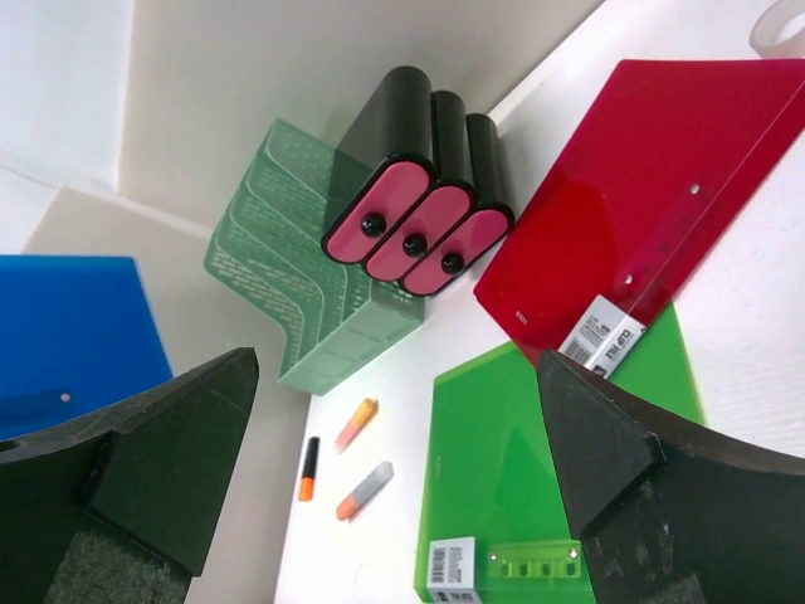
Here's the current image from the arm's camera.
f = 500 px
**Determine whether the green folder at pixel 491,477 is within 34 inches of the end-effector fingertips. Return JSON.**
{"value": true}

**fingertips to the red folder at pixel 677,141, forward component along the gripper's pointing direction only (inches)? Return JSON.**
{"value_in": 11.9}

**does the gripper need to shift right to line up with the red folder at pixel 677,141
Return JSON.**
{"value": true}

